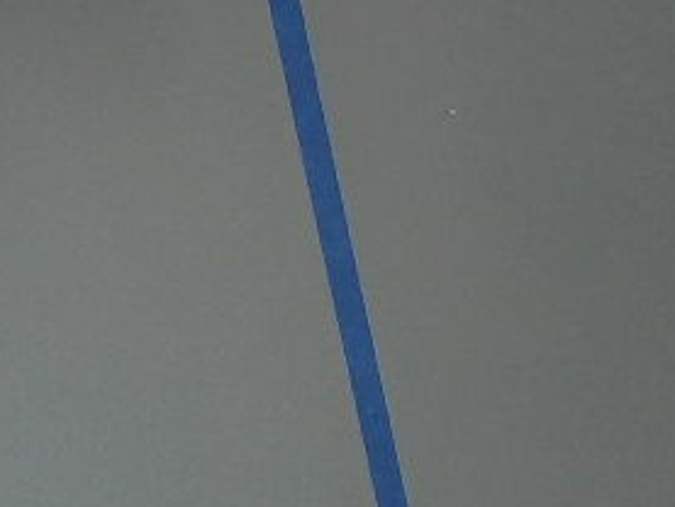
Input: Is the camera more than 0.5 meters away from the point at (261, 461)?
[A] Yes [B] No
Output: B
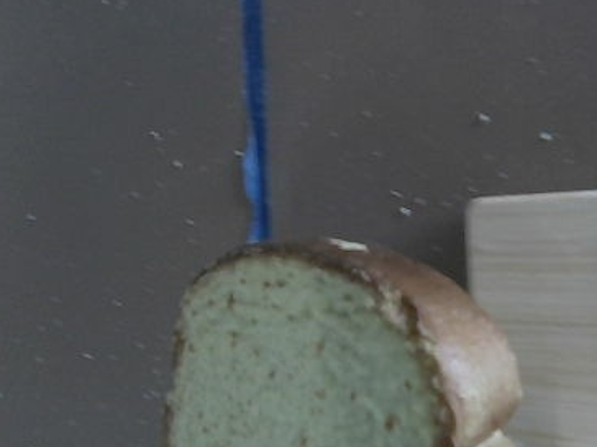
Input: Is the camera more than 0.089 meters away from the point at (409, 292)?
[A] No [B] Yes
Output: B
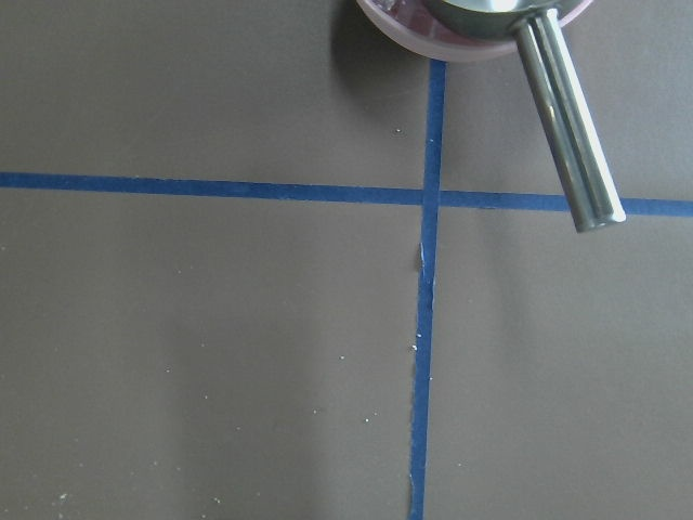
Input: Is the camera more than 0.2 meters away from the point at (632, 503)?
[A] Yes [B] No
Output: A
